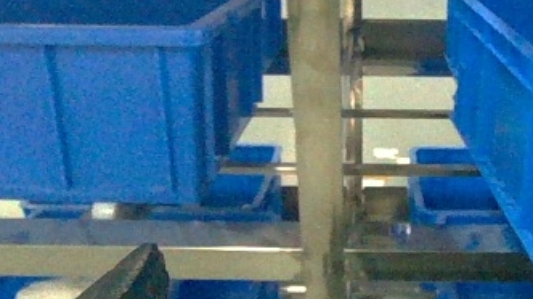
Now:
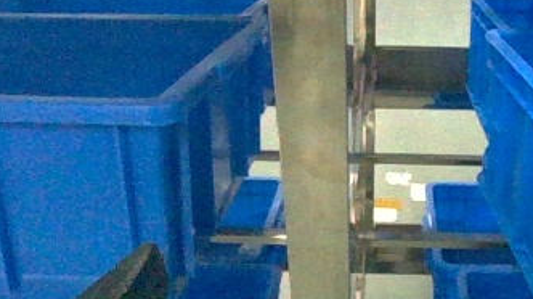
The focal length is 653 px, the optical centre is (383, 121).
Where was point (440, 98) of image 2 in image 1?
[422, 67]
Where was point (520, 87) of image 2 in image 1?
[480, 25]
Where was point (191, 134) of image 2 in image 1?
[213, 61]
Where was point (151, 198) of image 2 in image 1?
[182, 109]
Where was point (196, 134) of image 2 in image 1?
[216, 62]
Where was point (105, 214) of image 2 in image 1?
[145, 123]
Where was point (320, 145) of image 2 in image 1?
[319, 44]
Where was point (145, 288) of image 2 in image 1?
on the gripper
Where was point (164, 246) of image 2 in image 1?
[192, 150]
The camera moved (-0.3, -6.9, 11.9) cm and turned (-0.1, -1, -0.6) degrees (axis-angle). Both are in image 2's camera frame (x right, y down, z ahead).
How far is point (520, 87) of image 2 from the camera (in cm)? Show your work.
Match in image 1: (480, 25)
Lens distortion: small
Corrected for the turn = (480, 25) rotated by (0.1, 1, 0.6) degrees = (493, 25)
Disparity in y = 25 − 87 = -62 px
Pixels from centre = 25 − 121 = -96 px
Depth = (focal length × move down − pixels from centre × move ahead) ÷ disparity = (653 × (-6.9) − (-96) × 11.9) ÷ (-62) = (-4505.7 − (-1142.4)) ÷ (-62) = -3363.3 ÷ (-62) = 54.2 cm
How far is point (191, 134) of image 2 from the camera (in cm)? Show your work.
Match in image 1: (213, 61)
Lens distortion: small
Corrected for the turn = (213, 61) rotated by (0.1, 1, 0.6) degrees = (226, 58)
Disparity in y = 58 − 134 = -76 px
Pixels from centre = 58 − 121 = -63 px
Depth = (focal length × move down − pixels from centre × move ahead) ÷ disparity = (653 × (-6.9) − (-63) × 11.9) ÷ (-76) = (-4505.7 − (-749.7)) ÷ (-76) = -3756 ÷ (-76) = 49.4 cm
